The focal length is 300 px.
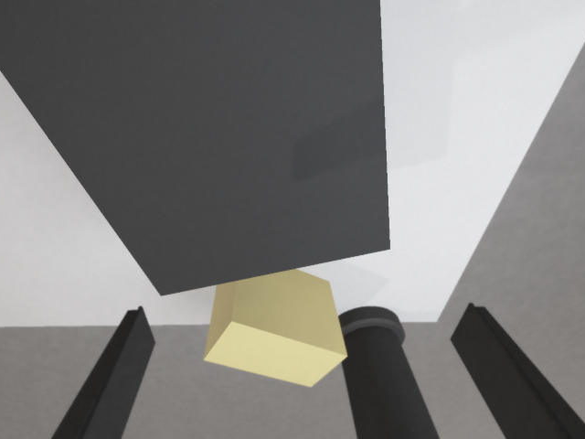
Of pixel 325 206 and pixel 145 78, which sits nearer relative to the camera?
pixel 145 78

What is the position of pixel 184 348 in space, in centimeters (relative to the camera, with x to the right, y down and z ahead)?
(-69.9, 83.5, 189.1)

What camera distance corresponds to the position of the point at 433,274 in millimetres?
330

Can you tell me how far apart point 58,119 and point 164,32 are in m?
0.060

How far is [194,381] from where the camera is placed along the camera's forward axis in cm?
212.9

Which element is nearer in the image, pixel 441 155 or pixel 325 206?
pixel 325 206

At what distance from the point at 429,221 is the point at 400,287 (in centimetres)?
8.9

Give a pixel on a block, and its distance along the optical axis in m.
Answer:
(277, 326), 0.238 m

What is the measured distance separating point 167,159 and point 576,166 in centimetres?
174.0

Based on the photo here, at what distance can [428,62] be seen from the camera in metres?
0.209

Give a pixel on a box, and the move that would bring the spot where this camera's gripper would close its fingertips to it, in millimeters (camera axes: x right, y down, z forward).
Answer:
[209,124], offset (-40, -73, 35)

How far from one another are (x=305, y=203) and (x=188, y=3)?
0.096 meters

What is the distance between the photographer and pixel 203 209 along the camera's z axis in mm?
153

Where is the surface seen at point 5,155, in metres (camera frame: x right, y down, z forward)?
(-0.221, -0.049, 0.218)

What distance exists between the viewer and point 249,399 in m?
2.327

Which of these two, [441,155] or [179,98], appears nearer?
[179,98]

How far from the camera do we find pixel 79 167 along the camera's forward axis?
0.441 feet

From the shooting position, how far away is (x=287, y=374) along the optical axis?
266mm

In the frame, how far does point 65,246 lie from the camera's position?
10.68 inches
